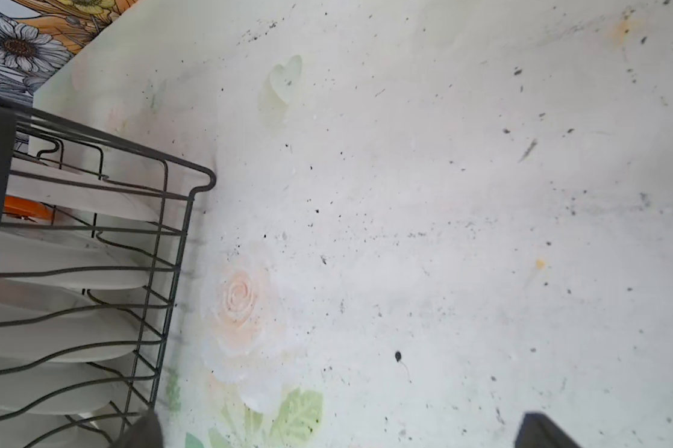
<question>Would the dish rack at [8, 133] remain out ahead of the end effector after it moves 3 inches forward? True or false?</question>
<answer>true</answer>
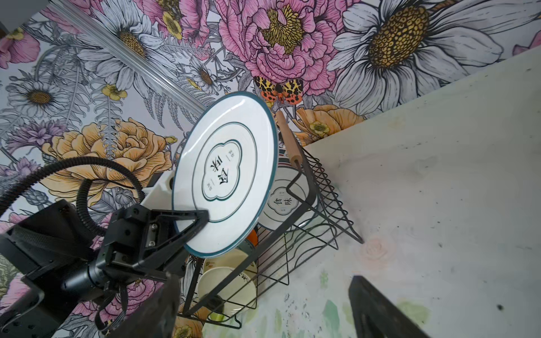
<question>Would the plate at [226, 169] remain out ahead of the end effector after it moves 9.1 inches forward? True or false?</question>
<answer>false</answer>
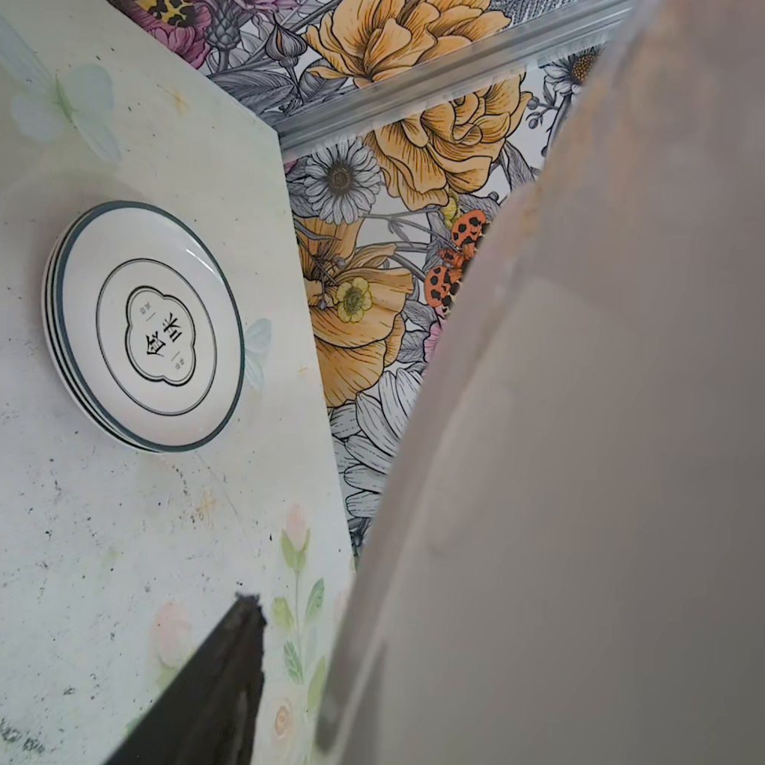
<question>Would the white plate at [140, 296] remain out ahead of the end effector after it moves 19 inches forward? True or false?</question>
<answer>false</answer>
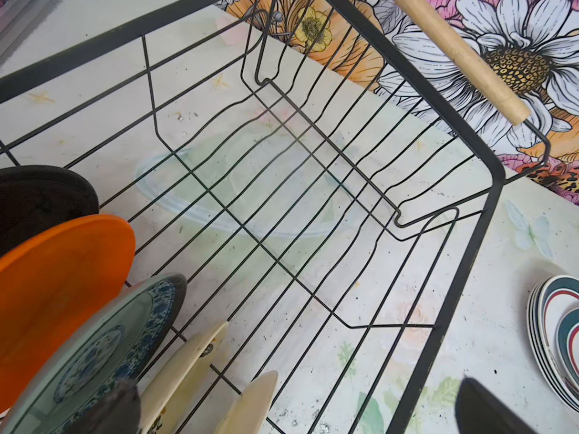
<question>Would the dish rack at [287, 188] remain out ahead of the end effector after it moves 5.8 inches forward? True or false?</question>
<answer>true</answer>
